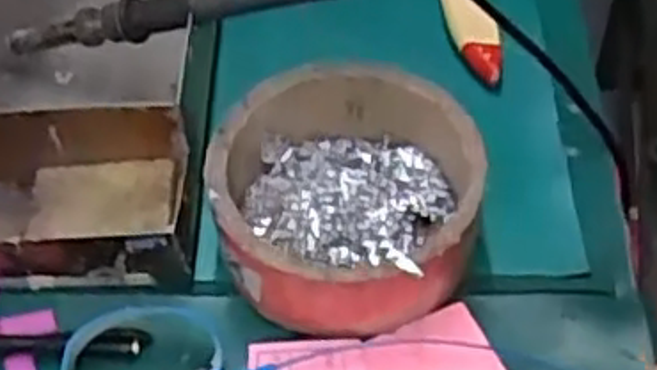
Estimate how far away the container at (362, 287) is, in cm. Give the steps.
Endpoints: (205, 189), (485, 189)
Actual span ≈ 13.0 cm
Span in pixels = 485 − 205 = 280 px
Focal length ≈ 1060 px
Distance from the camera = focal length × actual span ÷ span in pixels = 1060 × 13.0 ÷ 280 = 49.2 cm
